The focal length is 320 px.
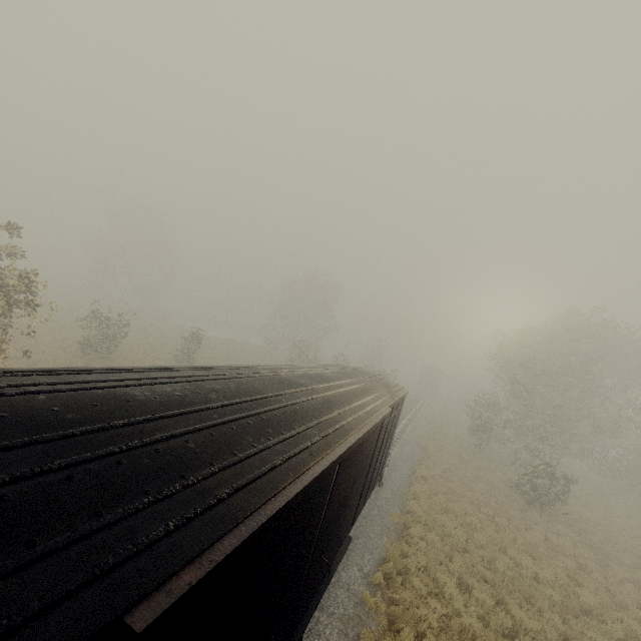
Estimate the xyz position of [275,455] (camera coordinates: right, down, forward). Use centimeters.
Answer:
(-48, 146, 348)

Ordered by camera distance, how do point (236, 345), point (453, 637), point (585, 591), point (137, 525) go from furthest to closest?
point (236, 345) → point (585, 591) → point (453, 637) → point (137, 525)

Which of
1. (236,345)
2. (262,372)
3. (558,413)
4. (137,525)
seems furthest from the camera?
(236,345)

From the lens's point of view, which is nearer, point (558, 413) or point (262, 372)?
point (262, 372)

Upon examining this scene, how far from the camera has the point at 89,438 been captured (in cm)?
245

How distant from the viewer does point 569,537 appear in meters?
16.2

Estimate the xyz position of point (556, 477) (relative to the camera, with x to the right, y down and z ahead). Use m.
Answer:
(14.47, 9.61, 19.66)

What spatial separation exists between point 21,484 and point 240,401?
2.58m

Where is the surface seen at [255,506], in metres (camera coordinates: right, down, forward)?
(-0.52, 1.49, 2.57)

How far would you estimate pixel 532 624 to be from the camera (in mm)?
9227

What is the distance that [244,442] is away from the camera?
3.42 m

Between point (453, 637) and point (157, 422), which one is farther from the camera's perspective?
point (453, 637)

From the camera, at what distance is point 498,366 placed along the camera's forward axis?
28.0 m

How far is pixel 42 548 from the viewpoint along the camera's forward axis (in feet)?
5.14

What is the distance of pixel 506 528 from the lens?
50.1 feet

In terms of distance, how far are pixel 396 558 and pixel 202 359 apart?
2643cm

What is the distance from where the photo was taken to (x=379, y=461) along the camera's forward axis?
35.1 feet

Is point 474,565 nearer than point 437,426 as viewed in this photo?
Yes

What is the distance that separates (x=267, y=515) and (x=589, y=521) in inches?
1038

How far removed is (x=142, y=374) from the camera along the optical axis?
4.62m

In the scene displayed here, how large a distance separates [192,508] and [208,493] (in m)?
0.21
